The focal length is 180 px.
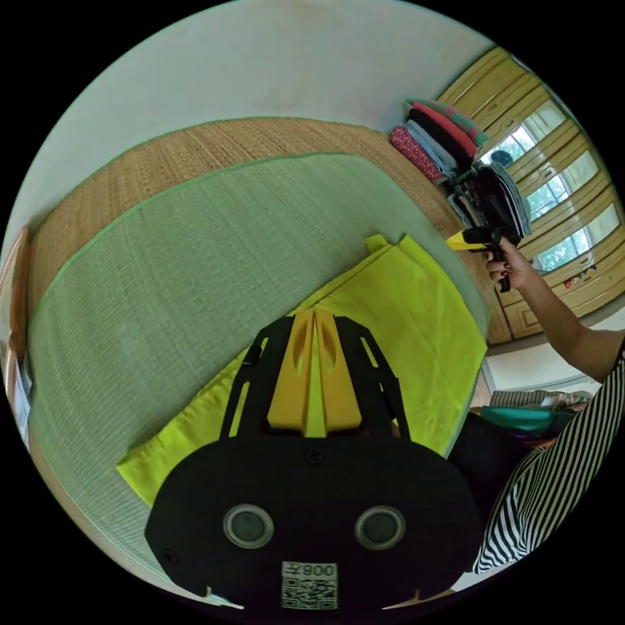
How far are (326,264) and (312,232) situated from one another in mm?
66

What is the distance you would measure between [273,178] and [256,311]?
28.7 cm

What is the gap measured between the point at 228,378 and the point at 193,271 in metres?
0.147

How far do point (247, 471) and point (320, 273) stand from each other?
0.261m

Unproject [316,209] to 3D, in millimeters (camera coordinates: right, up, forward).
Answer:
(5, 208, 316)

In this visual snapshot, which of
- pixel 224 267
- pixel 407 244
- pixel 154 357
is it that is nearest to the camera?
pixel 154 357

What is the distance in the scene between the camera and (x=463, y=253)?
560 millimetres

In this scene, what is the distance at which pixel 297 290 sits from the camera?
9.99 inches

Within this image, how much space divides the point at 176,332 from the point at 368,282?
282mm

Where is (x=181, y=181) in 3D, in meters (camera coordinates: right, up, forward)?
(-0.248, 0.255, 0.229)

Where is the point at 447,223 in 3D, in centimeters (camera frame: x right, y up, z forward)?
(56.2, 39.6, 58.7)

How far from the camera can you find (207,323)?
199mm

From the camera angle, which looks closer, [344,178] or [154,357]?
[154,357]

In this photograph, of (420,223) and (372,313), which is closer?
(372,313)

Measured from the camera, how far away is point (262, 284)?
9.35 inches

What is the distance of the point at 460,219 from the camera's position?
2.199 ft

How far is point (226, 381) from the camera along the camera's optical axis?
180mm

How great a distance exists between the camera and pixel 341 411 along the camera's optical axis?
0.065m

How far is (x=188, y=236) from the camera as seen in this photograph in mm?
216

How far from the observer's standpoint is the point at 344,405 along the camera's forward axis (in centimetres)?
6.7

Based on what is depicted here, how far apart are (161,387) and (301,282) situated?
229 millimetres

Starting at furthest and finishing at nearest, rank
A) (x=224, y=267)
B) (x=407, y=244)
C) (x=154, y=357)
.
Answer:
(x=407, y=244) → (x=224, y=267) → (x=154, y=357)

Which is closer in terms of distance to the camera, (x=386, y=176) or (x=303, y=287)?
(x=303, y=287)
